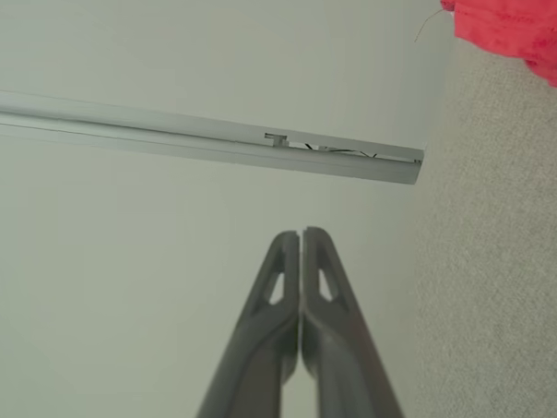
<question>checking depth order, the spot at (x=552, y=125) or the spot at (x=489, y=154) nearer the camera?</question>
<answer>The spot at (x=552, y=125).</answer>
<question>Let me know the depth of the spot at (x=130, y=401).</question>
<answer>Approximately 961 millimeters.</answer>
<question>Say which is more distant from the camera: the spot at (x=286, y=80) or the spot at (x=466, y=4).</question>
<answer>The spot at (x=286, y=80).</answer>
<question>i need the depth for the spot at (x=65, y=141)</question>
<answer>Approximately 729 millimeters.</answer>
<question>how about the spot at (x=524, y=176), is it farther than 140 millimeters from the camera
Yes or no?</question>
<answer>Yes.</answer>
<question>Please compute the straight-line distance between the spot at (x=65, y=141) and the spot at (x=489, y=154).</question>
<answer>Approximately 654 millimeters.</answer>
